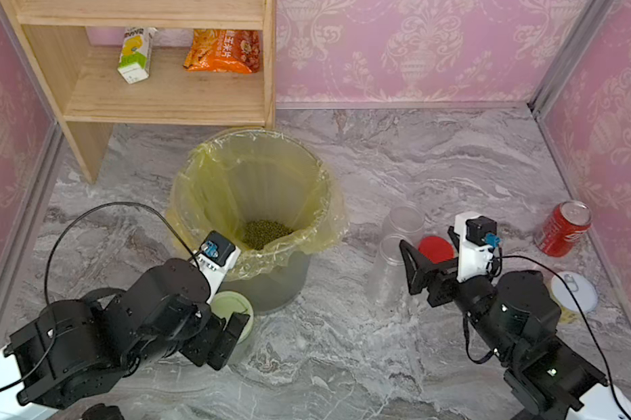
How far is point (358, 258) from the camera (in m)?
0.97
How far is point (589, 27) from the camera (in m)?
1.05
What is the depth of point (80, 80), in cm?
98.6
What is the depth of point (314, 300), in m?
0.92
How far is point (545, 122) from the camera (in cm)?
125.6
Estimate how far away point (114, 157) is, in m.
1.14
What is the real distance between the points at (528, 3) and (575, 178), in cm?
40.6
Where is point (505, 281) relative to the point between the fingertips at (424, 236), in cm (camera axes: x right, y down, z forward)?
4.1, 2.4, -18.3
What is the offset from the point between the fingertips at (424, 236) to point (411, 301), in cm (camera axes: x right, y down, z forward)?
1.6, 14.1, 13.1
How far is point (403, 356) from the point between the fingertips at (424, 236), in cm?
22.6
